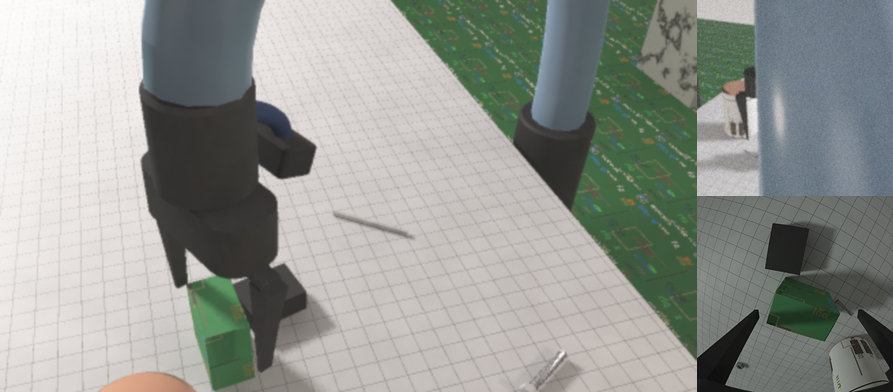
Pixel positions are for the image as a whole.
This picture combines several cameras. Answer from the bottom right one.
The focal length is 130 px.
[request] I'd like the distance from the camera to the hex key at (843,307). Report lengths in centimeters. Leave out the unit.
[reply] 17.0
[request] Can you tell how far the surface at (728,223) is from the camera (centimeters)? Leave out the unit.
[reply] 14.6
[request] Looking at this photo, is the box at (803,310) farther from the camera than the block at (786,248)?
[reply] No.
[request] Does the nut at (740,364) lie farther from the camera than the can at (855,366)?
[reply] Yes.
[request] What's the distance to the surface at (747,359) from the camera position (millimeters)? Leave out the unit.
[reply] 225
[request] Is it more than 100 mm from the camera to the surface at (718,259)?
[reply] Yes.
